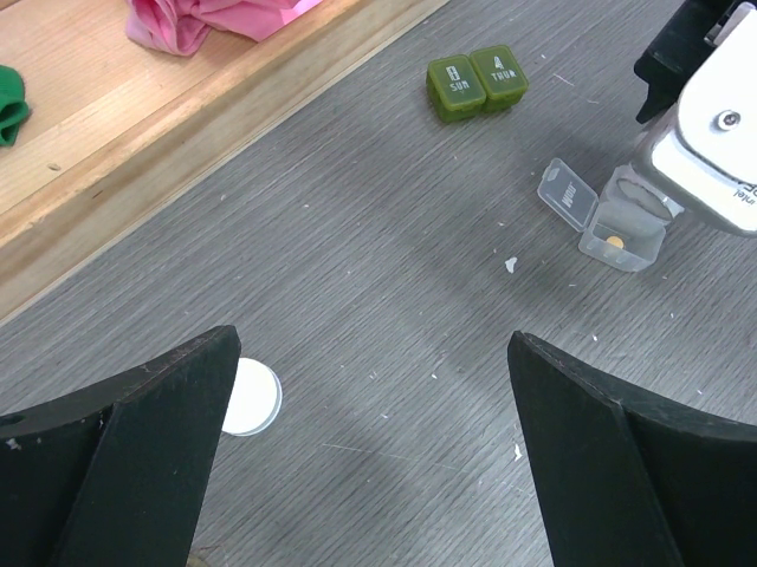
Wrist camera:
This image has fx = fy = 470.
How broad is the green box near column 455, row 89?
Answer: Probably around 32 mm.
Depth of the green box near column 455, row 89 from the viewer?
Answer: 294 mm, roughly.
